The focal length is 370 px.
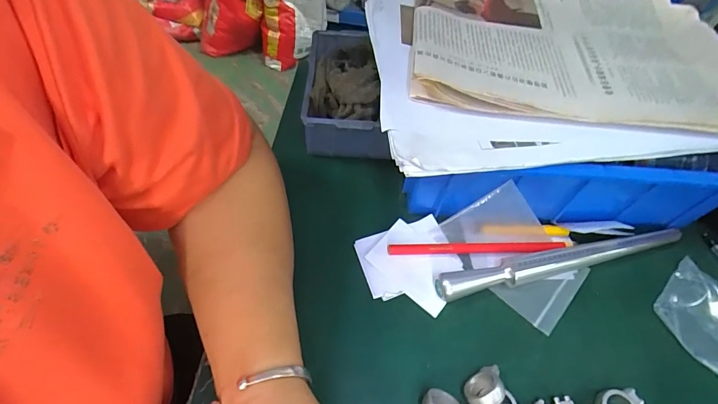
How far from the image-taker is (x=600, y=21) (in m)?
0.35

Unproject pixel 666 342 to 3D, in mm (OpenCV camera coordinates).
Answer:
(241, 111, 289)

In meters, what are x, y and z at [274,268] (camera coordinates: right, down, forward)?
(-0.054, 0.043, 0.236)

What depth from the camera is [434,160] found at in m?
0.26

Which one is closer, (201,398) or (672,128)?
(201,398)

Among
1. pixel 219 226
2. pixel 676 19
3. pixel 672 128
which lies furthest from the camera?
pixel 676 19

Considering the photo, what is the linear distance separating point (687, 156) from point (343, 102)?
0.920ft

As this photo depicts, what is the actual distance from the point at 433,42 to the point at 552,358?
26.3 cm

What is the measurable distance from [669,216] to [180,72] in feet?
1.33

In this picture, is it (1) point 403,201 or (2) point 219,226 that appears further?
(1) point 403,201

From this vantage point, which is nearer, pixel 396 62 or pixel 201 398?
pixel 201 398

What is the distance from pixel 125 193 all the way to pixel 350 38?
31.0 cm

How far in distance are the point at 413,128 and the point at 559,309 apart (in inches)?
7.45

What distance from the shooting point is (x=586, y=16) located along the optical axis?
35.7 cm

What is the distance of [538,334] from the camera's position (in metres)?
0.29

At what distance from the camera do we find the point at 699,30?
0.35 meters

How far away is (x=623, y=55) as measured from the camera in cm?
32.3

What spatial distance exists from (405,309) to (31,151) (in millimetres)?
246

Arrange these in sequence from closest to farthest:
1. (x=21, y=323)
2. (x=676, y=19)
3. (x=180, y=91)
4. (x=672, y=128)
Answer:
(x=21, y=323) < (x=180, y=91) < (x=672, y=128) < (x=676, y=19)

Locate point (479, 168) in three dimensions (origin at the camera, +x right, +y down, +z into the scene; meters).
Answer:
(0.086, -0.024, 0.262)

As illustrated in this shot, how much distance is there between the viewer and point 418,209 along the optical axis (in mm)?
337

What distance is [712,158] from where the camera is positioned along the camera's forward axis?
10.94 inches

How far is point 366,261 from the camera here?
31.1 centimetres
